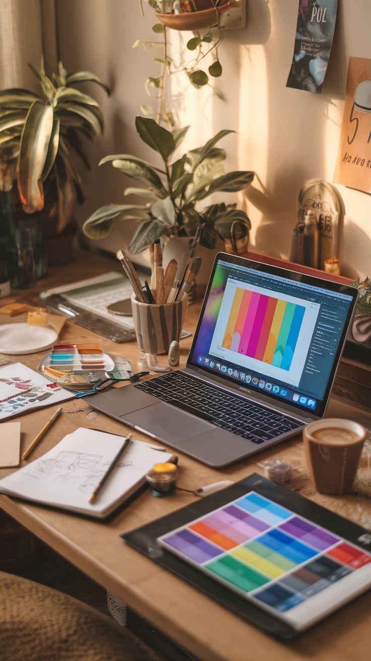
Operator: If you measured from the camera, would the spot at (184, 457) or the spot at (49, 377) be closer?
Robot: the spot at (184, 457)
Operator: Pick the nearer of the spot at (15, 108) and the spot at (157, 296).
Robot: the spot at (157, 296)
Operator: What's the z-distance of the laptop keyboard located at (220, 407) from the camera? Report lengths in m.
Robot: 1.47 metres
